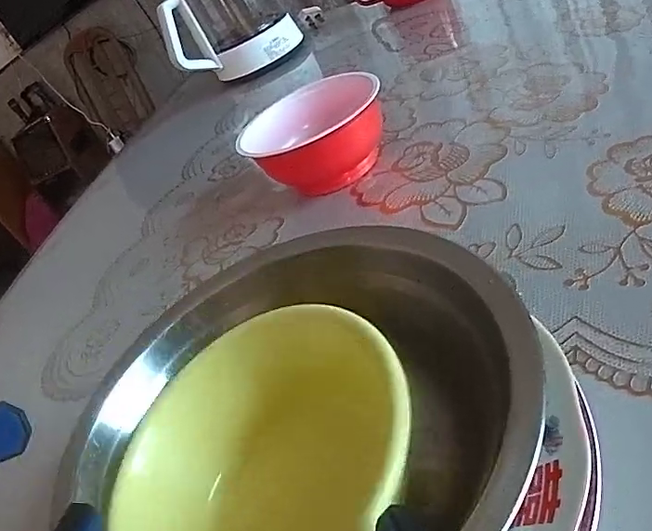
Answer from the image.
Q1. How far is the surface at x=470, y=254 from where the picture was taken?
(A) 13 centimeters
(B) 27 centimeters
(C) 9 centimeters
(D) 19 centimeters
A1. D

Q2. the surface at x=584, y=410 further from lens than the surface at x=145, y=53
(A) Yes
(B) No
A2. B

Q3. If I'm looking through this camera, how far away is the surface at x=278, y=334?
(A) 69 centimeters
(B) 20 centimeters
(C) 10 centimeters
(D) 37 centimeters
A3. B

